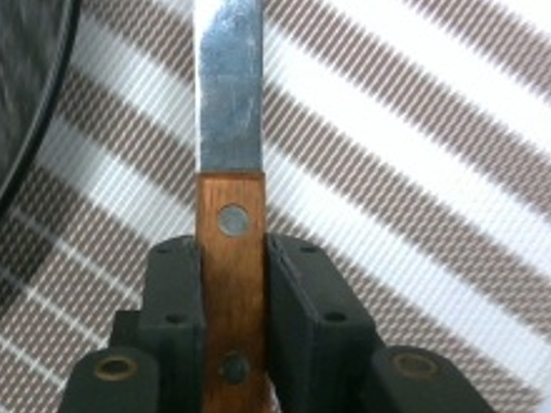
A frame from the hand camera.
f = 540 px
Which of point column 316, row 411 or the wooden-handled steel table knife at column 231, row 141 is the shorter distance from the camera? point column 316, row 411
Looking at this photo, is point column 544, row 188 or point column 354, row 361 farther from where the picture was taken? point column 544, row 188
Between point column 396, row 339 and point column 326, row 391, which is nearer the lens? point column 326, row 391
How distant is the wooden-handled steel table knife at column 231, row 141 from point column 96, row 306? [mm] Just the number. 48
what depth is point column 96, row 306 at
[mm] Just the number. 113
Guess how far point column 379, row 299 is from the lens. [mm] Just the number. 123
